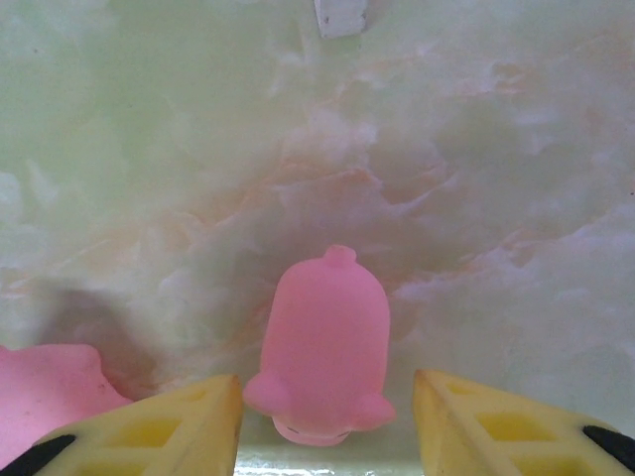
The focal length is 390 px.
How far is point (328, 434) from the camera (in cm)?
8.4
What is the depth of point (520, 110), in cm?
11.1
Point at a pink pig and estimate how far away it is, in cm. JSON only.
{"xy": [318, 384], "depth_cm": 8.3}
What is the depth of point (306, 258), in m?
0.110
